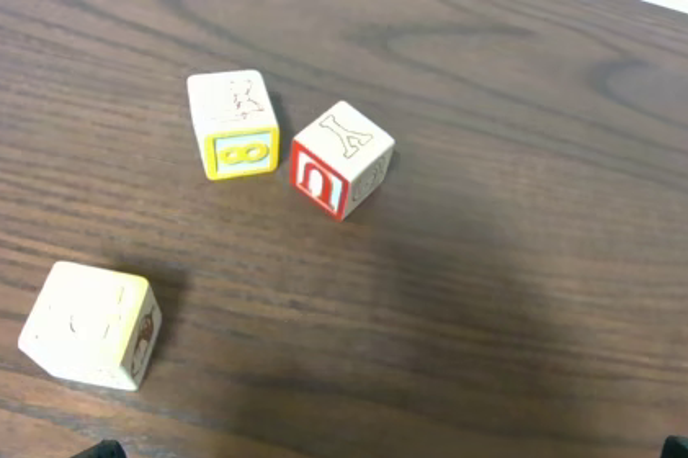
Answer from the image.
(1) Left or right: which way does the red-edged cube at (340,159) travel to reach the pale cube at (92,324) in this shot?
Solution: left
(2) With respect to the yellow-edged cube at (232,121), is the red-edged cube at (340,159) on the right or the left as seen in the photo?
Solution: right
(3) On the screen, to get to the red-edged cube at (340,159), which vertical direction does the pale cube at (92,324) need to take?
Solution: up
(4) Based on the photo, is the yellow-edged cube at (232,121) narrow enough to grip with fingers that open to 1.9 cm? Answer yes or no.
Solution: no
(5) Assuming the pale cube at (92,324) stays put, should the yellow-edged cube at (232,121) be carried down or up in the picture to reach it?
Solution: down
